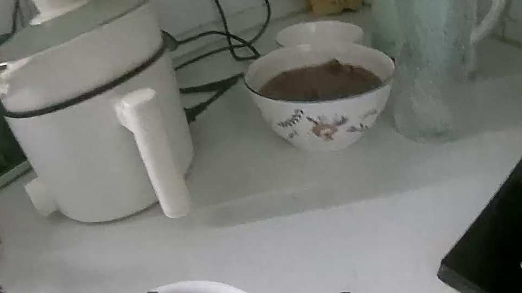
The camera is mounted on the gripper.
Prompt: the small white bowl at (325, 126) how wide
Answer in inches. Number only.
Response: 5

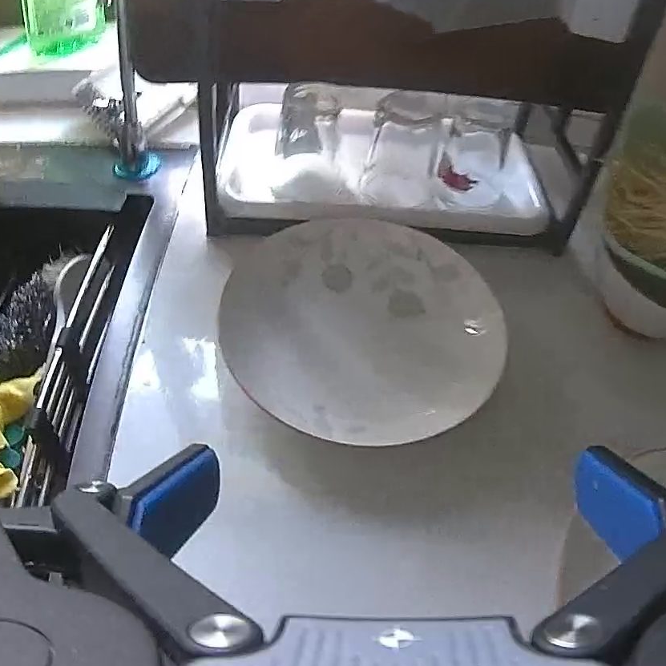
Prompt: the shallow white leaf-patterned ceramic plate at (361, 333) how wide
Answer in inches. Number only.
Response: 7

